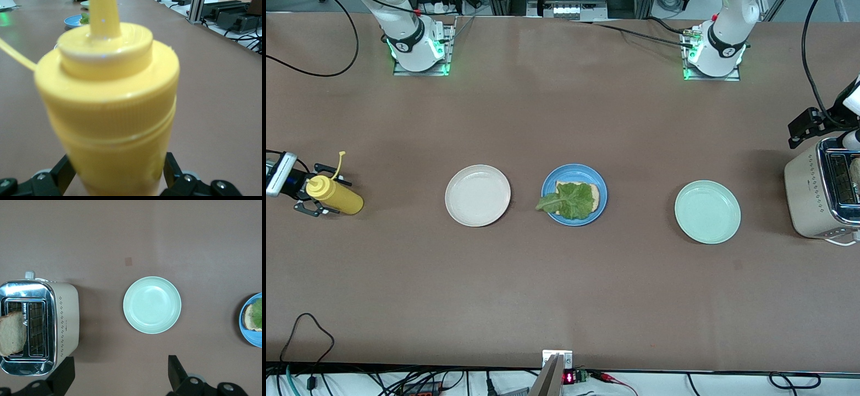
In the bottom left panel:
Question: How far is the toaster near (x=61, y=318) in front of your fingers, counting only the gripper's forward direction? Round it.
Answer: 26 cm.

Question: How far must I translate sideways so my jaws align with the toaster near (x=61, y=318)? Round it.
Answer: Left 18 cm.

